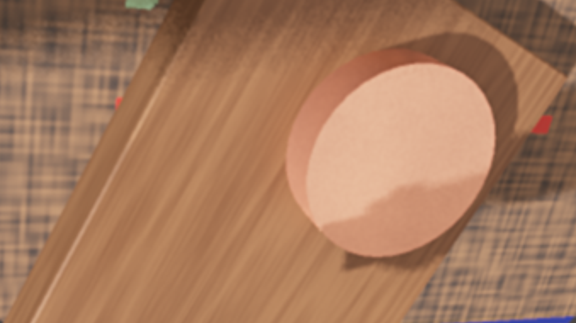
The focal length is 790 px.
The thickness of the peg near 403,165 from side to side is 3.9 cm.
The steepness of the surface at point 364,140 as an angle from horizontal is 0 deg.
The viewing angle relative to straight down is 33 deg.
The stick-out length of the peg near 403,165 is 1.0 cm.
